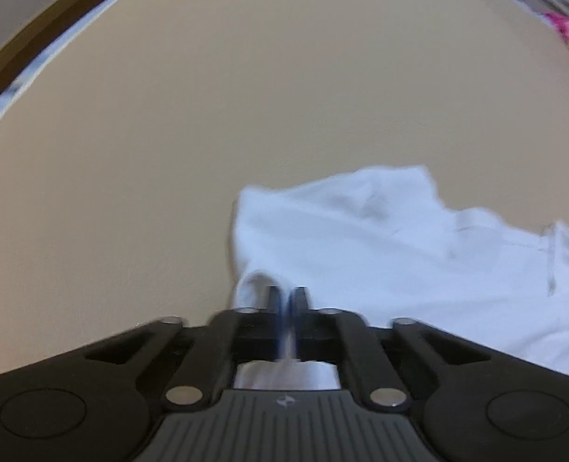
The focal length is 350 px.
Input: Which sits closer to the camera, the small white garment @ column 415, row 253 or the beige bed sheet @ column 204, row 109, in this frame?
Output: small white garment
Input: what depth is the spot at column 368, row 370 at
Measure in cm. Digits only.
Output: 7.4
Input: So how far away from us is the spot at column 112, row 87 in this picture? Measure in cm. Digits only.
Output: 32.1
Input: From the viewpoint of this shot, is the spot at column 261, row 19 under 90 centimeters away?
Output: Yep
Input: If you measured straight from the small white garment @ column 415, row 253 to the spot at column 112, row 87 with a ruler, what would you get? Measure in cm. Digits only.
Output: 34.9
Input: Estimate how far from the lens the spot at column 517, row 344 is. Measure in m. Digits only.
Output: 0.249
